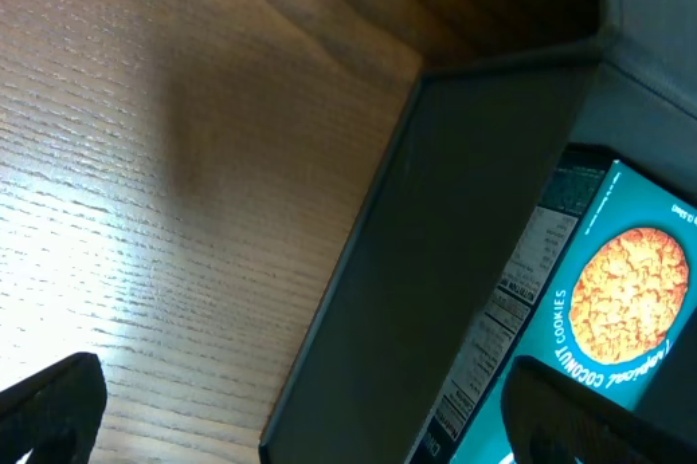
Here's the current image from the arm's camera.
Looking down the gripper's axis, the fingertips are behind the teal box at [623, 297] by 2.8 inches.
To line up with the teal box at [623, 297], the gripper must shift right.
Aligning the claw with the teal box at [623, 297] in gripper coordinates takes 5.1 inches to the right and 1.1 inches down.
